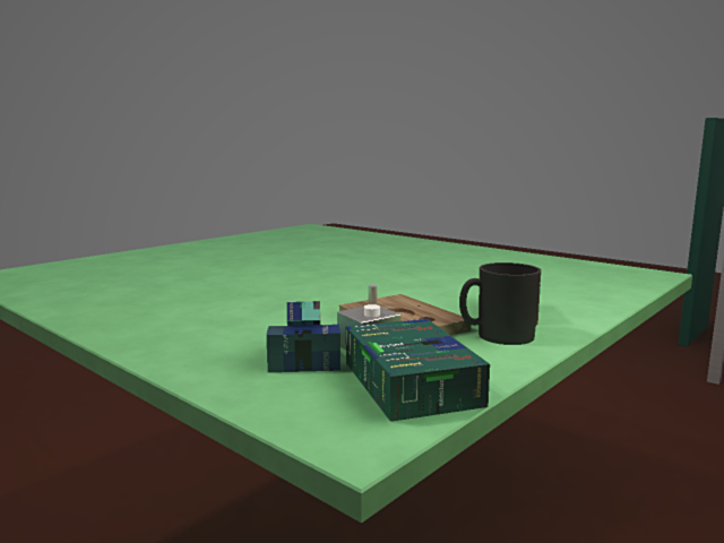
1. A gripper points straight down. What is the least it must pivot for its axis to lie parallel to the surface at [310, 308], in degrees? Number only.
41
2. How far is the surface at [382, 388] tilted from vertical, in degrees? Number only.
0
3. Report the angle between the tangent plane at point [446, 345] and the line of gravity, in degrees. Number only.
90
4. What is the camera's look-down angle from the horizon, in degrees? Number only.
13
